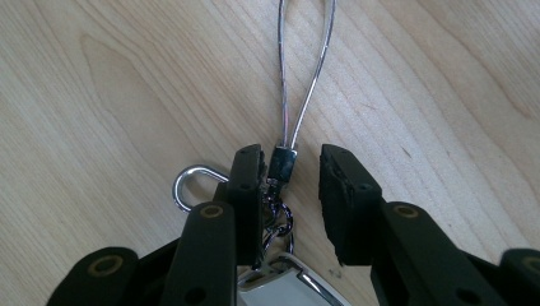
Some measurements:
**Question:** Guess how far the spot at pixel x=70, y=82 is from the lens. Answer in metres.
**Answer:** The depth is 0.124 metres.

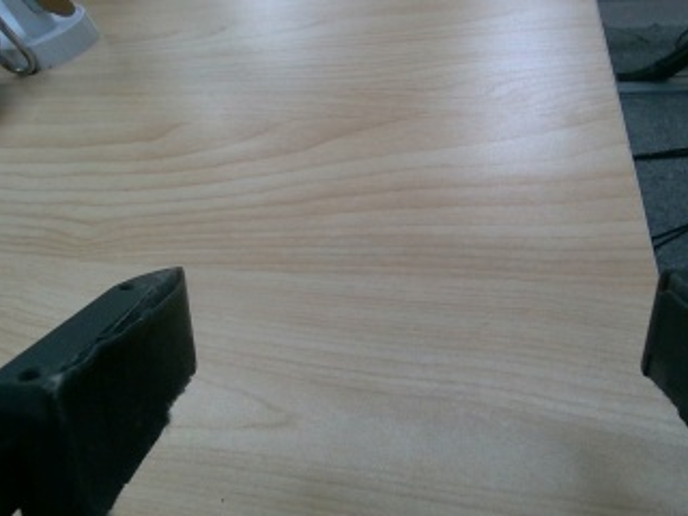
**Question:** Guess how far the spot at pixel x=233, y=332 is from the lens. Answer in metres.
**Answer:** The depth is 0.151 metres.

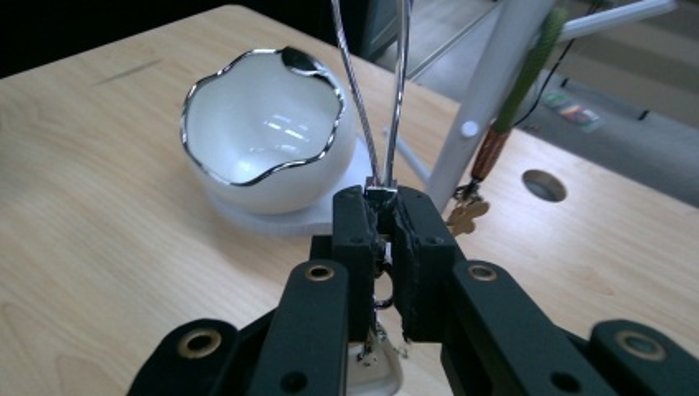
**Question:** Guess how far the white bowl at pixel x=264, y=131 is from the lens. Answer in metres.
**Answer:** The depth is 0.321 metres.

